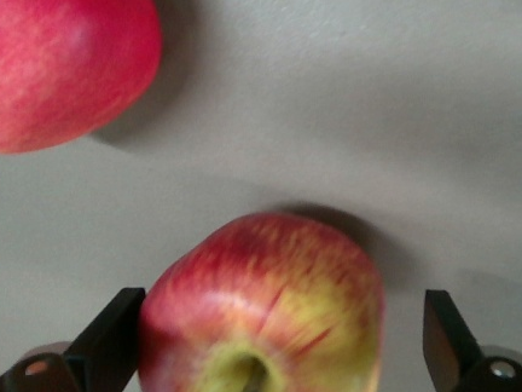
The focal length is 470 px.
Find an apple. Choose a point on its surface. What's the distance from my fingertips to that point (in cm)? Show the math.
Where the fingertips would meet: at (284, 315), depth ≈ 16.4 cm
Apple: at (260, 323), depth ≈ 11.7 cm
Ahead = object depth - fingertip depth = 11.7 - 16.4 = -4.7 cm
Right of the fingertips ≈ -0.3 cm
Down from the fingertips ≈ -1.6 cm
Straight-line distance = √(ahead² + right² + down²) = √((-4.7)² + (-0.3)² + (-1.6)²) = 5.0 cm
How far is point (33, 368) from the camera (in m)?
0.103
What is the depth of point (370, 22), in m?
0.161
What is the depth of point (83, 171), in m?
0.191
